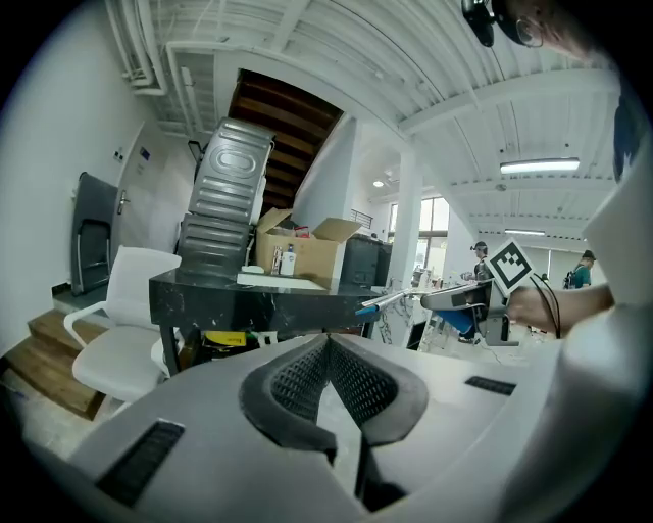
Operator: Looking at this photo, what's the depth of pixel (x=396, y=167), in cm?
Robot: 278.5 centimetres.
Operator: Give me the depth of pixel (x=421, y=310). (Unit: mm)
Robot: Around 1208 millimetres.
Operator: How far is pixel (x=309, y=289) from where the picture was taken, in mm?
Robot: 702 millimetres, roughly.
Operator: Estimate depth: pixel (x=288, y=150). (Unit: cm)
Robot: Approximately 196.2 centimetres.
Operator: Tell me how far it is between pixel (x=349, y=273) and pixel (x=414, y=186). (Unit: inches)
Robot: Roughly 57.4 inches.
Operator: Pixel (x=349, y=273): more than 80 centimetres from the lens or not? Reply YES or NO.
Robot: YES
